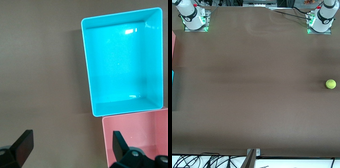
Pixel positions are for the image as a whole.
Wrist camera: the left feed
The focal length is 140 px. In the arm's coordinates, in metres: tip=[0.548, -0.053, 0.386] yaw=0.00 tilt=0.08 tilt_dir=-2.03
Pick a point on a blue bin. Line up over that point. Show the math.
Blue bin: pixel (124, 59)
Going straight down, the gripper lands at: (82, 81)
Offset right in the image ≈ 0.163 m
Offset up in the image ≈ 0.083 m
Image right, in the arm's axes = (cos(yaw), sin(yaw)) = (cos(0.00), sin(0.00)) = (1.000, 0.000)
Image up, in the arm's axes = (-sin(yaw), cos(yaw)) = (0.000, 1.000)
Move = offset right * image right + offset up * image up = 0.163 * (1.000, 0.000) + 0.083 * (0.000, 1.000) = (0.163, 0.083) m
Target = tip + move = (0.548, -0.053) + (0.163, 0.083) = (0.711, 0.030) m
Distance to move = sqrt(0.163^2 + 0.083^2) = 0.183 m
Lined up already (within 0.02 m)? 0.183 >= 0.02, so no
